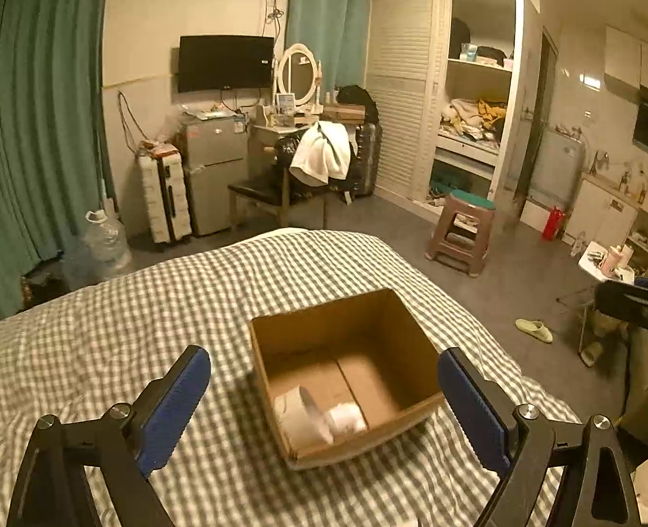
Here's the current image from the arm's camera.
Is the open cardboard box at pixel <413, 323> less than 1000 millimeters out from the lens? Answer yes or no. Yes.
